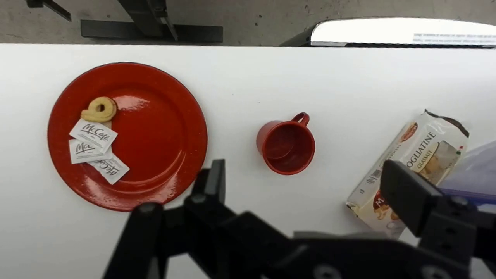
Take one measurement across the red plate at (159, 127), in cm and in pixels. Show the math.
Real span ≈ 26.2 cm
Opposite edges: (49, 153), (204, 118)
Span in pixels = √((204 - 49)² + (153 - 118)²) = 159 px
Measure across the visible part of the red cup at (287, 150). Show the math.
Real span ≈ 9.5 cm
Opposite edges: (279, 121), (294, 174)
Span in pixels = √((294 - 279)² + (174 - 121)²) = 55 px
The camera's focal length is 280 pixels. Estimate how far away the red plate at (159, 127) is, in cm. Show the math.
Depth = focal length × real span / span in pixels = 280 × 26.2 / 159 = 46.1 cm
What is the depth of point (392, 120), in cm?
58.8
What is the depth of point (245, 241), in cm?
8.5
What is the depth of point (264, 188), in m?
0.56
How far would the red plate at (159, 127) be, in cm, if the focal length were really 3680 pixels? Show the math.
Depth = focal length × real span / span in pixels = 3680 × 26.2 / 159 = 606.4 cm
